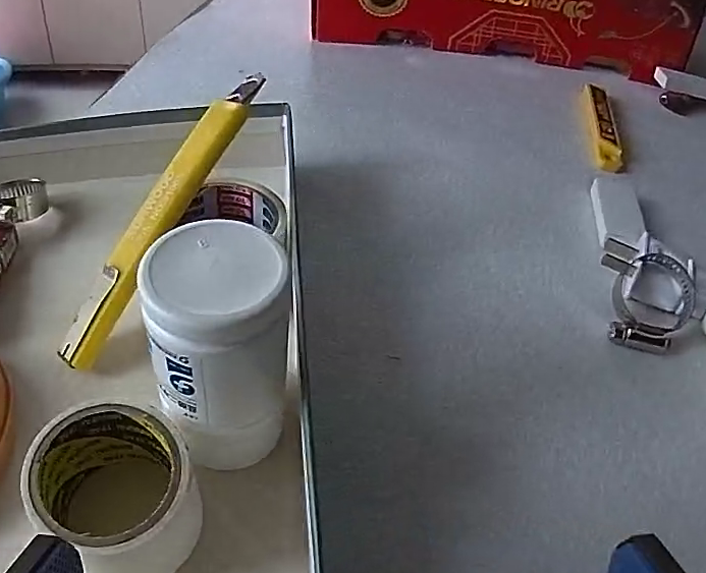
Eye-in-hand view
Point (615, 346) has a depth from the camera of 0.24 metres.
The yellow knife at (161, 212) has a depth from the camera of 0.21 metres.
The white jar at (213, 339) has a depth from the camera of 0.14 metres.
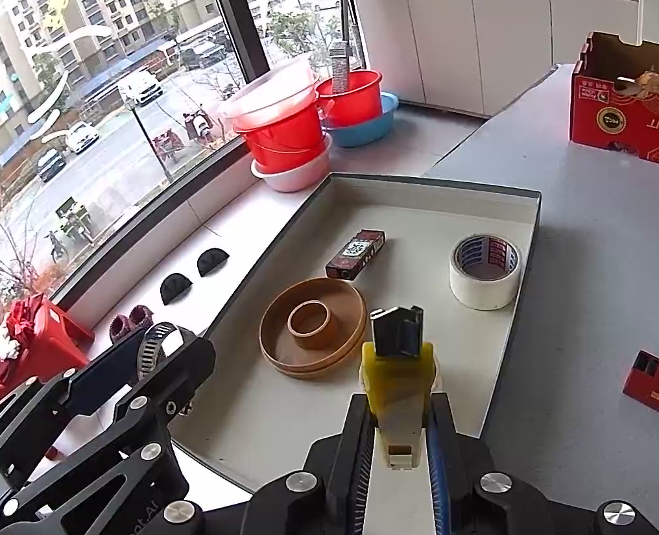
Point (420, 375) has a depth from the camera of 0.10 metres.
Point (330, 487) has a depth from the camera of 0.07 metres.
The yellow screwdriver at (397, 397) has a depth from the camera of 0.10 metres.
